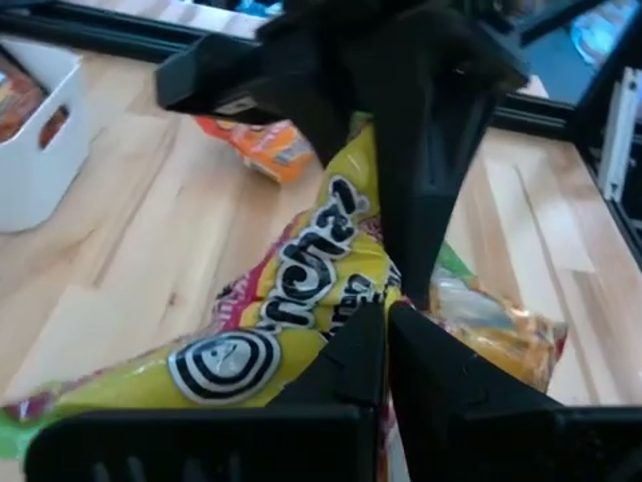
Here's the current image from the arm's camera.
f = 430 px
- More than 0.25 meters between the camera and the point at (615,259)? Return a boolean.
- true
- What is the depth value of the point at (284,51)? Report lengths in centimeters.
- The point at (284,51) sits about 13.5 centimeters away.
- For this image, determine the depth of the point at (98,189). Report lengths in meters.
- Estimated at 0.396 meters.
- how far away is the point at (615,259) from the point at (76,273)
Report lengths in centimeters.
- It comes to 49.4 centimeters.
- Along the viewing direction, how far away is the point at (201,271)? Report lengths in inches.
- 13.7 inches or so.
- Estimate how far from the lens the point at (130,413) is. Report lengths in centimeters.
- It's about 3.6 centimeters away.
